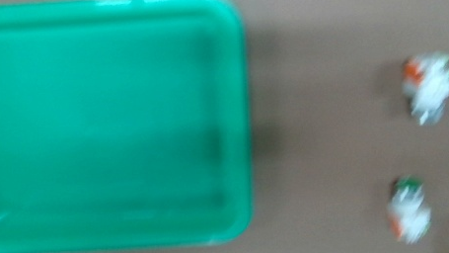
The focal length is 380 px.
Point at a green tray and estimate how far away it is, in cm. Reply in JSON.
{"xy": [242, 117], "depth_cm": 38.3}
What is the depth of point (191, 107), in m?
0.41
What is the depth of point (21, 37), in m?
0.38
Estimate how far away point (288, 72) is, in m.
0.39
